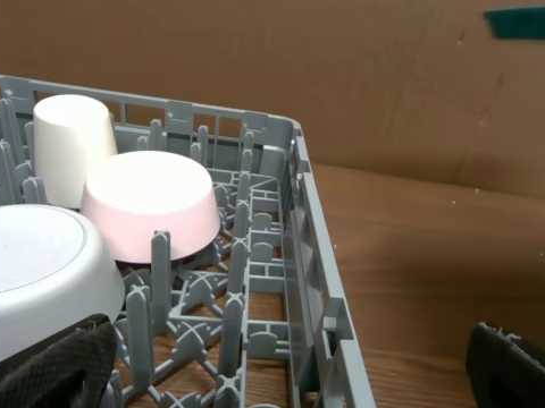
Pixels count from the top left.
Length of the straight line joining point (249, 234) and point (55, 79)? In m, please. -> 0.455 m
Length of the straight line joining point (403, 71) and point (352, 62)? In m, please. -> 0.079 m
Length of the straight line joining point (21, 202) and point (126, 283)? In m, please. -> 0.184 m
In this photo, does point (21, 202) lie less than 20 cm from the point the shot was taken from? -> No
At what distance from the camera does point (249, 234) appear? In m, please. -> Its depth is about 0.381 m.
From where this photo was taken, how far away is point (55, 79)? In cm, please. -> Roughly 60.5 cm from the viewpoint.
